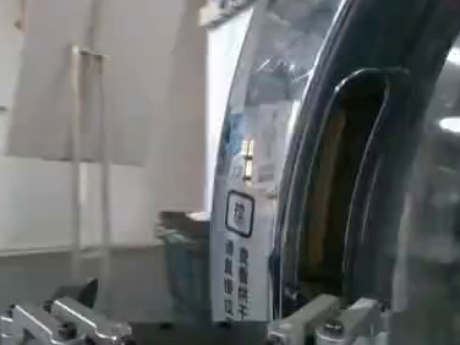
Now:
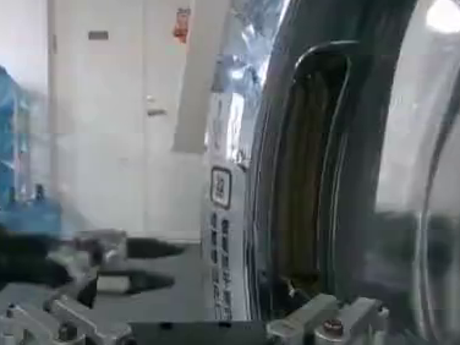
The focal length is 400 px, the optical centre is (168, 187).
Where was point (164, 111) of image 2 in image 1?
[5, 109]
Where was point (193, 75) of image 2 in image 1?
[30, 69]
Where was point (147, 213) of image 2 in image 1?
out of view
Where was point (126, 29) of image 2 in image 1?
out of view
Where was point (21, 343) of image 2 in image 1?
on the gripper
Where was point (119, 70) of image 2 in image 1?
out of view
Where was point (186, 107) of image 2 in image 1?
[21, 105]
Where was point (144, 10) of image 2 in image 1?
out of view
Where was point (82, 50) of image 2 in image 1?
out of view
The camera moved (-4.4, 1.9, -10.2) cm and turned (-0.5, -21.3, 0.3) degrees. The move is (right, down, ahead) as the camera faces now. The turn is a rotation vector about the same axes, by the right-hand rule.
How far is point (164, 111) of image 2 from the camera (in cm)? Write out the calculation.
Same point in image 1: (5, 109)
Lens distortion: small
Without the rotation = (5, 109) rotated by (0.5, 21.3, -0.3) degrees = (161, 112)
Parallax in x = 161 − 164 = -3 px, too small to triangulate
Depth by eye ≈ 326.7 cm
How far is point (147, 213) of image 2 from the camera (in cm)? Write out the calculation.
Same point in image 1: out of view, so can't triangulate
Depth by eye ≈ 329.4 cm
